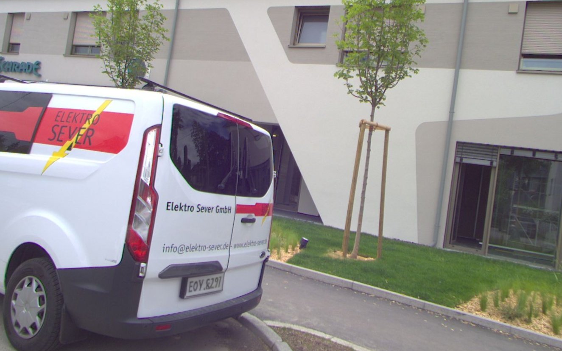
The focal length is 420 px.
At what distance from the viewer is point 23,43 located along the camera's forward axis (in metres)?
17.5

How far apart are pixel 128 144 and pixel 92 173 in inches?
12.7

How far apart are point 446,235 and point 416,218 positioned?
835 millimetres

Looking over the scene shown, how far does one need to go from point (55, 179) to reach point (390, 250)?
261 inches

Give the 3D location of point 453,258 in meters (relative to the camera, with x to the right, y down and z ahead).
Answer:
(3.53, 1.64, 8.56)

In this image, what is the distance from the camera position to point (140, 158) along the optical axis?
2.82 meters

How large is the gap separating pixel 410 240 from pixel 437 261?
9.99 feet

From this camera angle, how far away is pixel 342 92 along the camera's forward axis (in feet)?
39.0

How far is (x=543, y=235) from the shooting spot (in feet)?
42.4

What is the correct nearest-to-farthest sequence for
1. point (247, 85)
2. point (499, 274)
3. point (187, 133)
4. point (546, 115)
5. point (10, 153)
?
point (187, 133)
point (10, 153)
point (499, 274)
point (546, 115)
point (247, 85)

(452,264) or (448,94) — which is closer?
(452,264)

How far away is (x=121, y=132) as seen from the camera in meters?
2.93

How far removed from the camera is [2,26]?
1813cm

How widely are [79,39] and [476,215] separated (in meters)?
16.5

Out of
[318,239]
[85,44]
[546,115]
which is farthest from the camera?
[85,44]

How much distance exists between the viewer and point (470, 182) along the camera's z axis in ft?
50.0

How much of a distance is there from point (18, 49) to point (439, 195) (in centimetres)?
1733

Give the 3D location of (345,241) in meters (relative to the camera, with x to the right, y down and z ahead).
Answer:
(1.32, 1.31, 8.68)

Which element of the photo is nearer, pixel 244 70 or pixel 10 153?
pixel 10 153

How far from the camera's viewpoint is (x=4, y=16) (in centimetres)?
1812

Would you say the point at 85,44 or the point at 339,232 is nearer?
the point at 339,232

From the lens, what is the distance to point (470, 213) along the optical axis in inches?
599

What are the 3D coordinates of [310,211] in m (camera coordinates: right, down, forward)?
(1.02, 1.18, 14.47)
